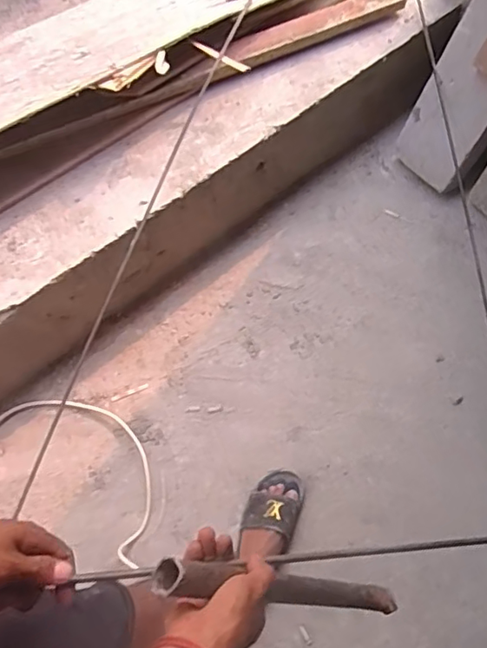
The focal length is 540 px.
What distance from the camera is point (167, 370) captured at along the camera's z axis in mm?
1339

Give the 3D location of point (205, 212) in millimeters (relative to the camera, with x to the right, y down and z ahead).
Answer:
(-89, -266, 1284)

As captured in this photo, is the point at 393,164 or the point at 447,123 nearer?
the point at 447,123

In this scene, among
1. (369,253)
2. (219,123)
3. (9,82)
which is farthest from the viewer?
(369,253)

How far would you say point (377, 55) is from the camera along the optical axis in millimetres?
1256

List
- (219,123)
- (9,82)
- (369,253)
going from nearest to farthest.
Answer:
1. (9,82)
2. (219,123)
3. (369,253)

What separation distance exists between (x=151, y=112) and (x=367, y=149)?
2.072 feet

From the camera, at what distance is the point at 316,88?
1.26 meters

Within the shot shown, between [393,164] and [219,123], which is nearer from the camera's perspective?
[219,123]

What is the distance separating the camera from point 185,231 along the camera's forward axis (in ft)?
4.27

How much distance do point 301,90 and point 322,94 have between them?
0.168 feet

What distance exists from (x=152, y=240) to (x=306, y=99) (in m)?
0.50

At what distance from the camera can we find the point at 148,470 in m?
1.26

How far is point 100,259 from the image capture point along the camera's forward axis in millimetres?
1155

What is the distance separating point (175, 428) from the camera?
129.1 centimetres

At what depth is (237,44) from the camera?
1.22 metres

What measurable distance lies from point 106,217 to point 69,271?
0.465 feet

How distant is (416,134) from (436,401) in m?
0.69

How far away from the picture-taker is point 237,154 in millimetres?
1207

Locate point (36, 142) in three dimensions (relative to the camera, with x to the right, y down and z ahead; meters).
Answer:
(-0.454, -0.401, 1.200)

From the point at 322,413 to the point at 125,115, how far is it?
82.4cm

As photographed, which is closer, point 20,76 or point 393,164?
point 20,76

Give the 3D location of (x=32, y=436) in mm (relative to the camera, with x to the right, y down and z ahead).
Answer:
(-475, 251, 1289)
